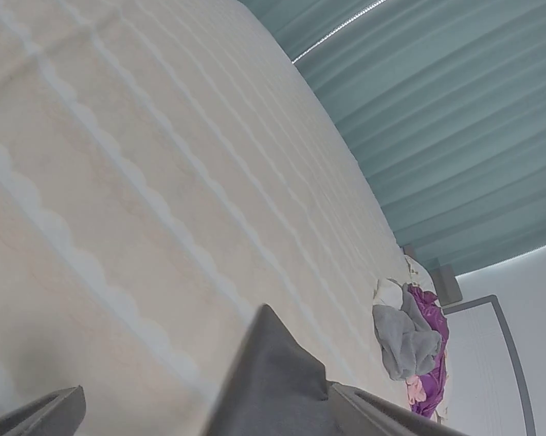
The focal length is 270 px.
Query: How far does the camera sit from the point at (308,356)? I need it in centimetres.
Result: 24.4 centimetres, roughly.
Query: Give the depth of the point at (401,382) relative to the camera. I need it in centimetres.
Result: Roughly 57.6 centimetres.
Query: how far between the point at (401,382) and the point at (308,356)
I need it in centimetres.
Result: Close to 51.7 centimetres.
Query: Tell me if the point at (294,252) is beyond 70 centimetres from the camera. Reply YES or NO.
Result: NO
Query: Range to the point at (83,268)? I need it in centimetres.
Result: The depth is 11.9 centimetres.
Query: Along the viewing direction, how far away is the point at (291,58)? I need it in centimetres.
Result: The depth is 142.5 centimetres.
